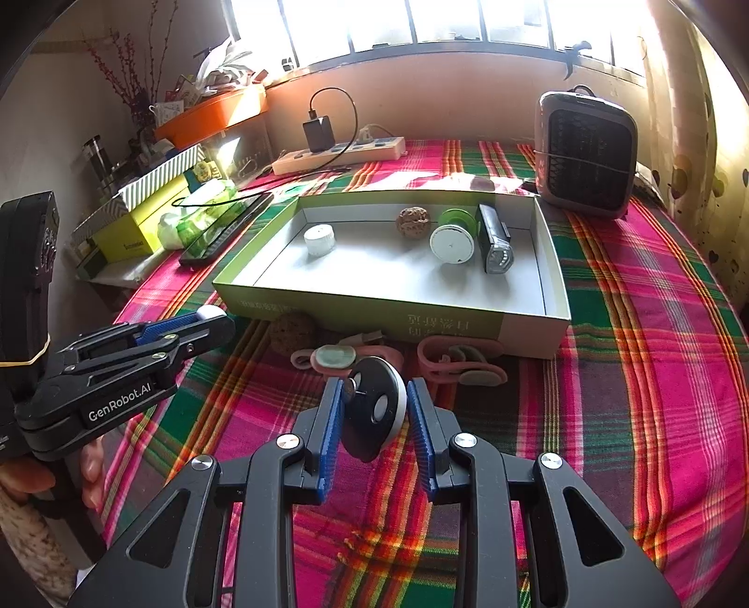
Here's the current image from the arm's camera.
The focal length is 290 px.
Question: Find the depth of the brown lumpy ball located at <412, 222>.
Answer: 230 millimeters from the camera.

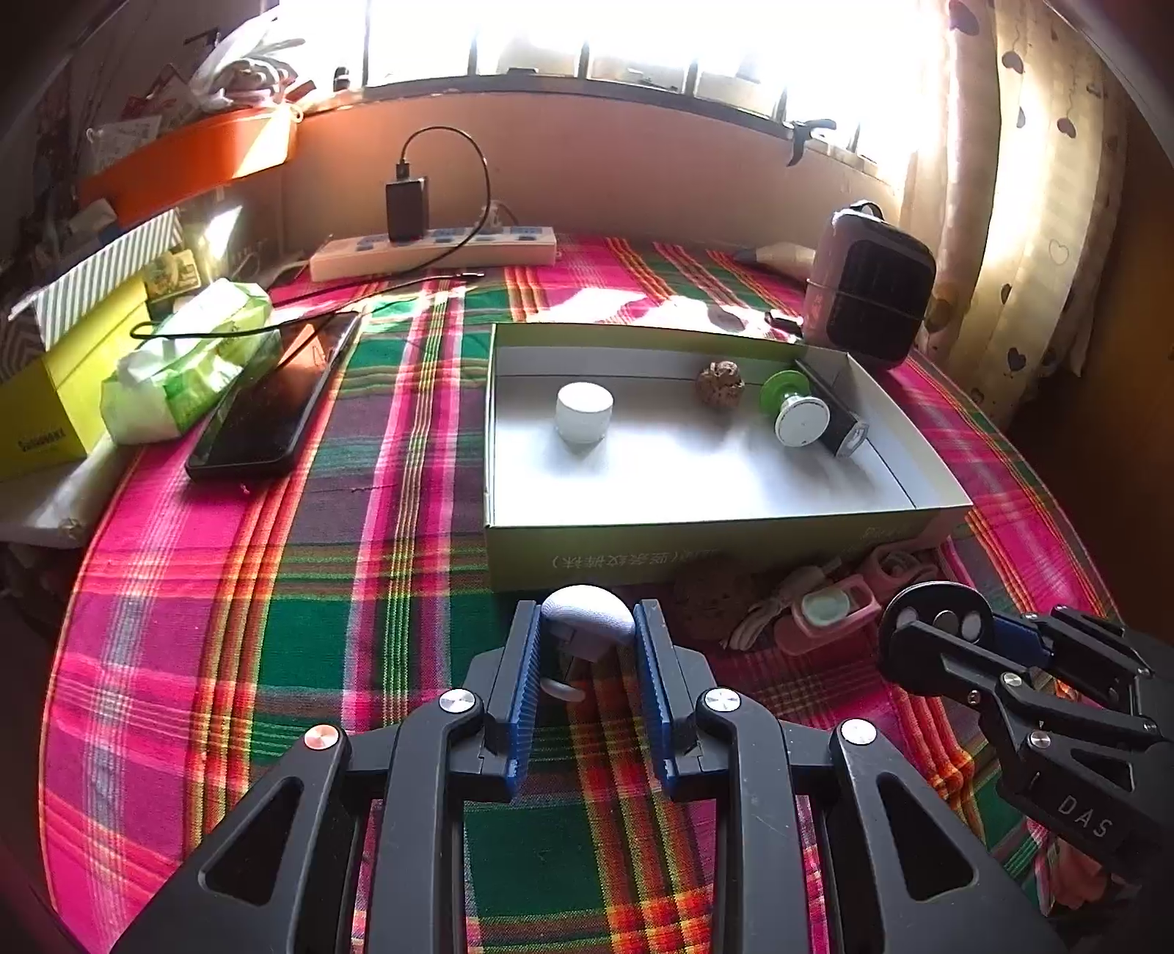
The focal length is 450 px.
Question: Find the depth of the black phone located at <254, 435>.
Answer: 191 millimeters from the camera.

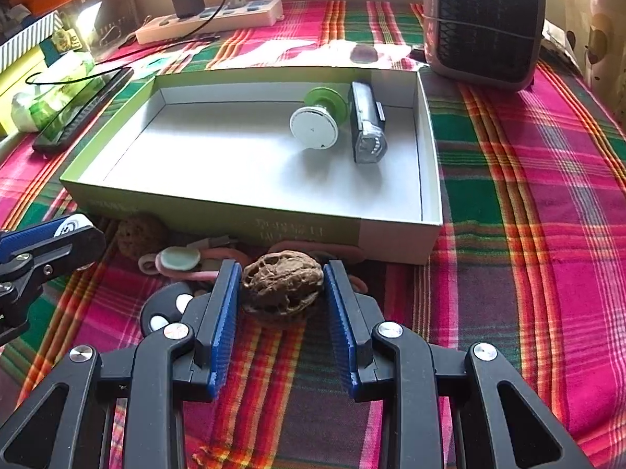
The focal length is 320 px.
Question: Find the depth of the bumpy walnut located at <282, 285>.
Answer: 105 millimeters from the camera.

